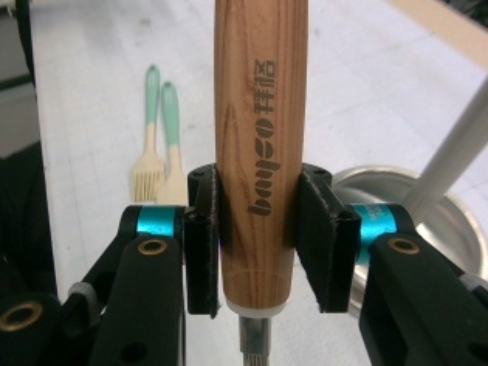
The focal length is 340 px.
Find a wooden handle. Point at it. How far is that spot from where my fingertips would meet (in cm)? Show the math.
Where the fingertips would meet: pixel (248, 198), depth ≈ 11.2 cm
Wooden handle: pixel (261, 20), depth ≈ 8.1 cm
Ahead = object depth - fingertip depth = 8.1 - 11.2 = -3.1 cm
Right of the fingertips ≈ 0.1 cm
Down from the fingertips ≈ -4.5 cm
Distance = √(ahead² + right² + down²) = √((-3.1)² + 0.1² + (-4.5)²) = 5.5 cm
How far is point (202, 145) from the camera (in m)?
0.358
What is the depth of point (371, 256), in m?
0.070
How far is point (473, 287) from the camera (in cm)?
6.2
